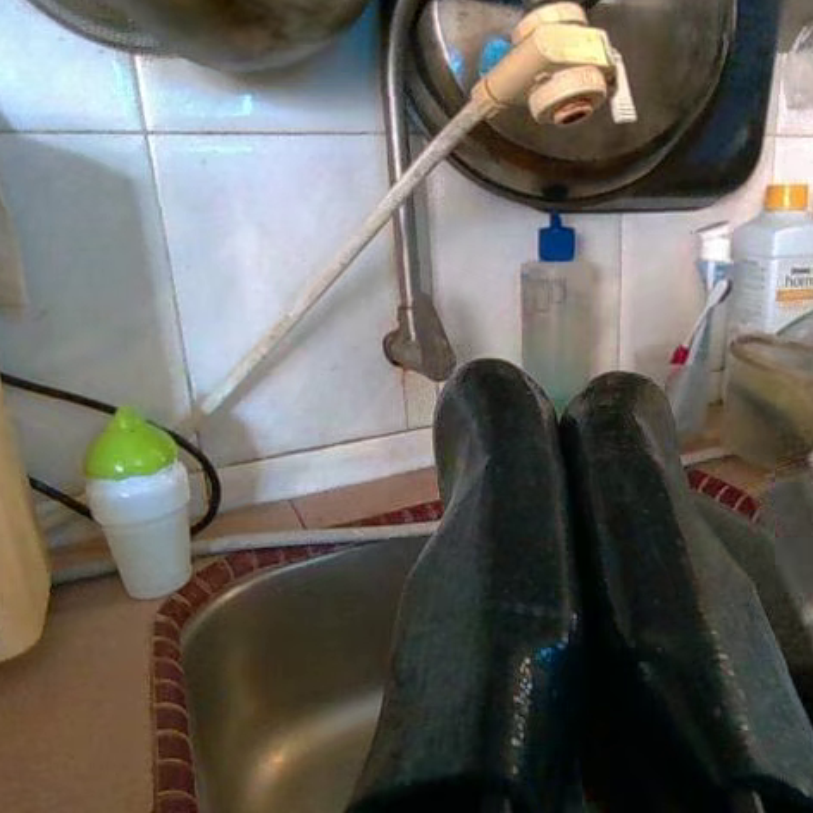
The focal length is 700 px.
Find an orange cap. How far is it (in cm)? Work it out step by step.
Position in the image: (784, 197)
Edge pixels: (765, 197), (808, 197)
Apparent span = 808 - 765 = 43 px
Physical span: about 4.3 cm
Distance from the camera = focal length * physical span / apparent span = 700 * 4.3 / 43 = 70.0 cm
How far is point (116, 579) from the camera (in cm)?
44.0
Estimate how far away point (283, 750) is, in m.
0.454
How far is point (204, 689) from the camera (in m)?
0.391
